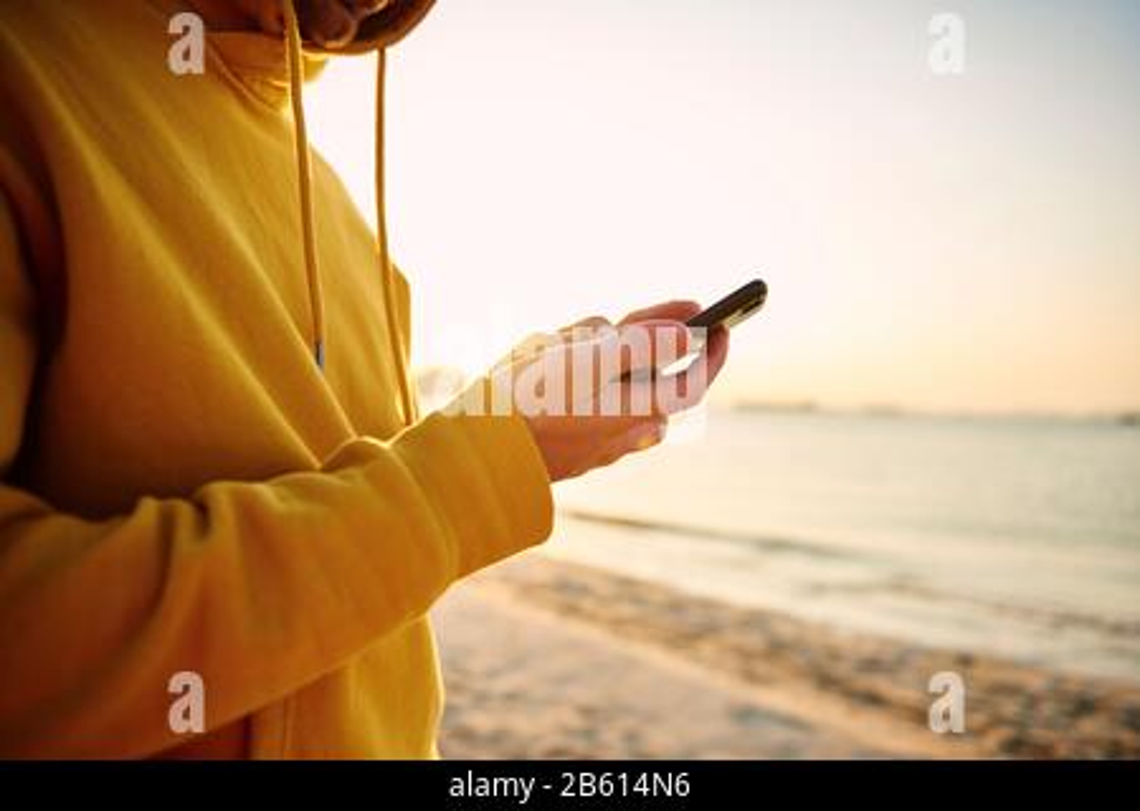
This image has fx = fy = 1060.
camera-to-smartphone located at <715, 320> distance: 68.0 cm
nearer the camera, the spot at pixel <358, 568> or the hoodie drawstring located at <383, 244>: the spot at pixel <358, 568>
camera proximity the spot at pixel <368, 579> vs the spot at pixel <378, 685>: the spot at pixel <368, 579>
the smartphone located at <715, 320> distance from the hoodie drawstring located at <383, 244>: 25.7 cm
the spot at pixel <249, 46> observed depth: 70.4 cm
